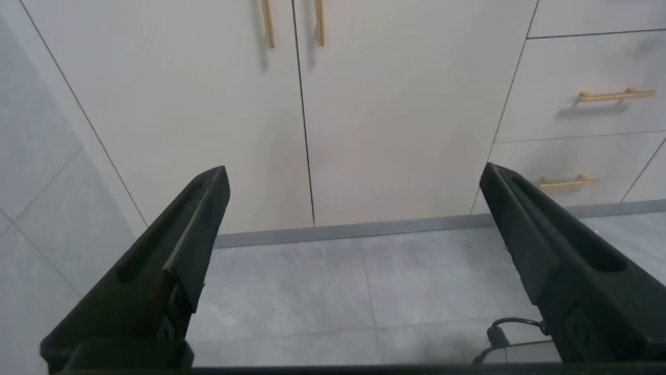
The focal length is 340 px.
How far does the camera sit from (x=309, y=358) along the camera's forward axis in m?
0.751

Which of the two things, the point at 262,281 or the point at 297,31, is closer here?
the point at 297,31

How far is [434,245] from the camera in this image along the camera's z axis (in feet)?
3.146

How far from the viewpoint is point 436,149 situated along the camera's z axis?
0.742 metres

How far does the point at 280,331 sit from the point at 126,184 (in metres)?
0.479

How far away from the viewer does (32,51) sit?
0.524 m

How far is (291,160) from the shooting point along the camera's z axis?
2.380 ft

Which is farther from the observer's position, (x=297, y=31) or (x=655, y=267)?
(x=655, y=267)

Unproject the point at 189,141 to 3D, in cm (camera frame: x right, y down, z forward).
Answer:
(-28.5, -10.1, 66.6)

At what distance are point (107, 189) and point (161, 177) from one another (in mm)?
119

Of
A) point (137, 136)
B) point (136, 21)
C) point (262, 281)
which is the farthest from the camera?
point (262, 281)

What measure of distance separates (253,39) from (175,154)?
0.956ft

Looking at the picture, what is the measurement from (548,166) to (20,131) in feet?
3.421

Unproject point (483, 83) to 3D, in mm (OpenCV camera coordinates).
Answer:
(288, -208, 645)

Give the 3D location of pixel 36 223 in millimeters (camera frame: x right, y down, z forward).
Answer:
(-463, 49, 517)

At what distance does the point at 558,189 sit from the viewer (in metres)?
0.868

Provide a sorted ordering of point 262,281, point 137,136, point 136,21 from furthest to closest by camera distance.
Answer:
point 262,281, point 137,136, point 136,21

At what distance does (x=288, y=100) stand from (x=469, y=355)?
0.677m

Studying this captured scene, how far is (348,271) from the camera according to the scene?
91.2 cm

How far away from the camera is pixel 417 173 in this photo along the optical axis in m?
0.784

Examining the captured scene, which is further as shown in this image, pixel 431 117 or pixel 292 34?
pixel 431 117

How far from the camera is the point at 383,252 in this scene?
952 mm

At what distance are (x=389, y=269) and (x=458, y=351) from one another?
25.3 centimetres
